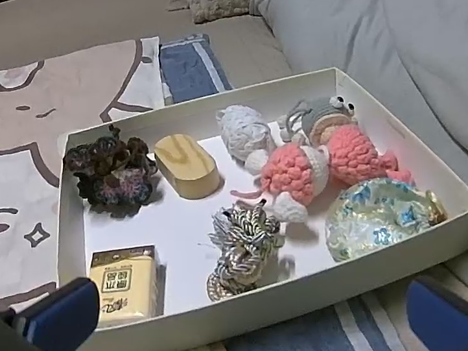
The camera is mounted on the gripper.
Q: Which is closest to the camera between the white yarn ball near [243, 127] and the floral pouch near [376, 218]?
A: the floral pouch
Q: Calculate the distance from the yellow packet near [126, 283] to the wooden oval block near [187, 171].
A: about 141 mm
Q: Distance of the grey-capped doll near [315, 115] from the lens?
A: about 479 mm
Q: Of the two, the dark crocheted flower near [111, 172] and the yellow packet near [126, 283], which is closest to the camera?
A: the yellow packet
